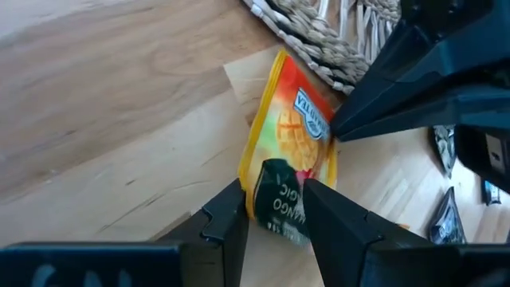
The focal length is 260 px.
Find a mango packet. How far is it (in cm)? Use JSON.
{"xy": [289, 155], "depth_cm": 11.0}
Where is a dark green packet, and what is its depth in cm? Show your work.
Pixel: (279, 208)
Edges: (271, 158), (283, 235)
Size in the image = sqrt((283 - 271)^2 + (235 - 158)^2) = 78 px
Real size ≈ 3.2 cm
Depth = focal length * real size / size in the image = 260 * 3.2 / 78 = 10.7 cm
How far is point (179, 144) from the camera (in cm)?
8.9
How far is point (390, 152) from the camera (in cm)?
17.4
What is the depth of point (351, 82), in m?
0.144
